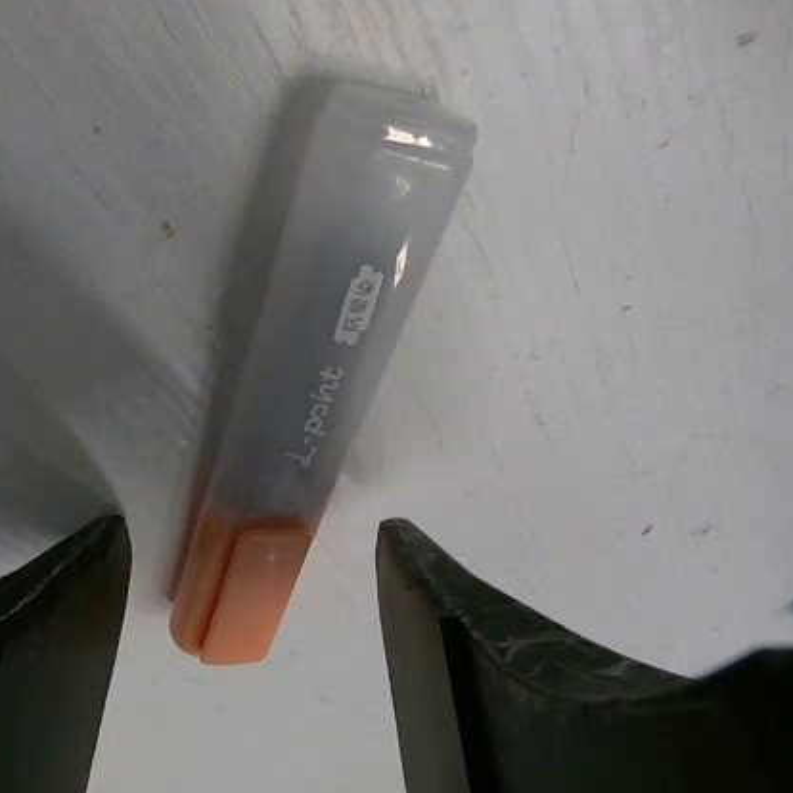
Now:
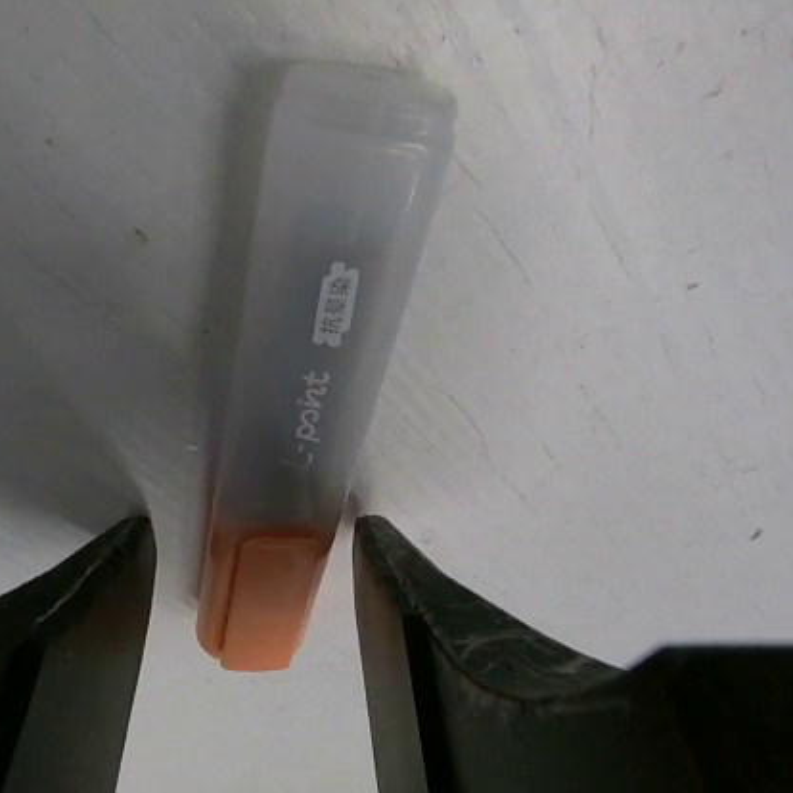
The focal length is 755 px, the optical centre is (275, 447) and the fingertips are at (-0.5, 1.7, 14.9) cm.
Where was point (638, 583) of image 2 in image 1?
[550, 575]
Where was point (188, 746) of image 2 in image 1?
[120, 752]
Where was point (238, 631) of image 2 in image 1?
[222, 625]
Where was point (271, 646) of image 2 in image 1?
[249, 640]
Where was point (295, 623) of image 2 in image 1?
[275, 616]
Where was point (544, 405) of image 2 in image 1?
[496, 408]
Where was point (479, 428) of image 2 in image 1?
[439, 427]
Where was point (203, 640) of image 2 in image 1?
[178, 637]
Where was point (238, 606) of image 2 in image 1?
[226, 600]
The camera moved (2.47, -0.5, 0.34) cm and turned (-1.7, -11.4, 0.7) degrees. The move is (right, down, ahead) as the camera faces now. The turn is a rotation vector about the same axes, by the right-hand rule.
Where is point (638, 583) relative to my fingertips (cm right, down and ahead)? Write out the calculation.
Same point in image 1: (550, 575)
Lens distortion: small
Without the rotation = (550, 575) rotated by (1.7, 11.4, -0.7) degrees = (736, 559)
Parallax in x = 736 - 638 = 98 px
Pixels from centre = 736 - 275 = 461 px
Depth = (focal length * move right - pixels from centre * move ahead) / parallax = (755 * 2.47 - 461 * 0.34) / 98 = (1864.85 - 156.74) / 98 = 1708.11 / 98 = 17.4 cm
Right of the camera = (x - centre x) * depth / focal length = (638 - 275) * 17.4 / 755 = 8.4 cm
Down from the camera = (y - centre y) * depth / focal length = (583 - 447) * 17.4 / 755 = 3.1 cm
From the fingertips = (right, down, depth) - fingertips = (8.4, 3.1, 17.4) - (-0.5, 1.7, 14.9) = (8.9, 1.4, 2.5) cm
Between the fingers? no
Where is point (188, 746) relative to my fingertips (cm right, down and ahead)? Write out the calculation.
Same point in image 1: (120, 752)
Lens distortion: small
Without the rotation = (120, 752) rotated by (1.7, 11.4, -0.7) degrees = (277, 721)
Parallax in x = 277 - 188 = 89 px
Pixels from centre = 277 - 275 = 2 px
Depth = (focal length * move right - pixels from centre * move ahead) / parallax = (755 * 2.47 - 2 * 0.34) / 89 = (1864.85 - 0.68) / 89 = 1864.17 / 89 = 20.9 cm
Right of the camera = (x - centre x) * depth / focal length = (188 - 275) * 20.9 / 755 = -2.4 cm
Down from the camera = (y - centre y) * depth / focal length = (746 - 447) * 20.9 / 755 = 8.3 cm
From the fingertips = (right, down, depth) - fingertips = (-2.4, 8.3, 20.9) - (-0.5, 1.7, 14.9) = (-1.9, 6.6, 6.0) cm
Between the fingers? no
